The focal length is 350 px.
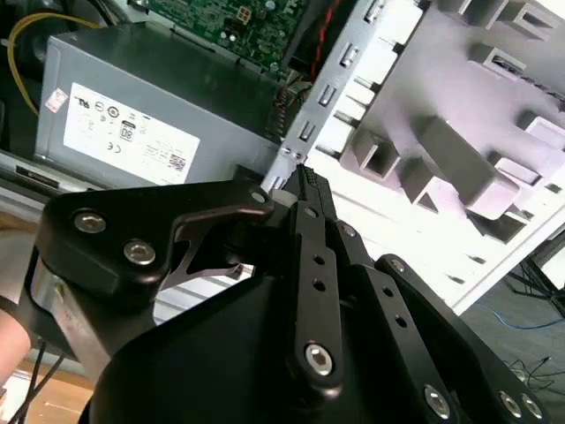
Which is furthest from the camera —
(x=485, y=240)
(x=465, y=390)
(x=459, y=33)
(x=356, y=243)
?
(x=485, y=240)

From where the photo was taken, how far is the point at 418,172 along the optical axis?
366 millimetres

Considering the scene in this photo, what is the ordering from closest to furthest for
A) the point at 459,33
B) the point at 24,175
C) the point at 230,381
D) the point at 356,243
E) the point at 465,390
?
1. the point at 230,381
2. the point at 465,390
3. the point at 356,243
4. the point at 24,175
5. the point at 459,33

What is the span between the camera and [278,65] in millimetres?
323

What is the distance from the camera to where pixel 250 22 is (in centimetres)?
30.3

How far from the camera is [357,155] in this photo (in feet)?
1.179

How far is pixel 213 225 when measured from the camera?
0.103 metres

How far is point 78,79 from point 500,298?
185.5cm

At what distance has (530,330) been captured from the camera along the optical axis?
1709mm

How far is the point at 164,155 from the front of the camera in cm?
22.1

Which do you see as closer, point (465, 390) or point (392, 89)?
point (465, 390)

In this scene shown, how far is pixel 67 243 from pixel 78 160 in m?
0.182

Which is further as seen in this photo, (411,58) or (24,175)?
(411,58)

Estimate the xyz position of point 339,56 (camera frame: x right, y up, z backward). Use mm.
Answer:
(29, 75, -172)

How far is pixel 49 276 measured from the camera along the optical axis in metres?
0.076

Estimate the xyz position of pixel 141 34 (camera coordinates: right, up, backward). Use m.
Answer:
(-0.107, 0.133, -0.265)

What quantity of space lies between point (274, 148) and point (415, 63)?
0.195 metres

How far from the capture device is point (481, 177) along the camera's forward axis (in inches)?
9.52

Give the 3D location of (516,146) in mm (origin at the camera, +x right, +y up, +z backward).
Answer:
(242, 65, -358)

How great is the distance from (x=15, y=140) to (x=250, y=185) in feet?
0.700

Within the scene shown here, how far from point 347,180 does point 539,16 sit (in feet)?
0.708

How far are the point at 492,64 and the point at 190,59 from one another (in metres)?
0.253

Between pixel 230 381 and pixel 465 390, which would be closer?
pixel 230 381
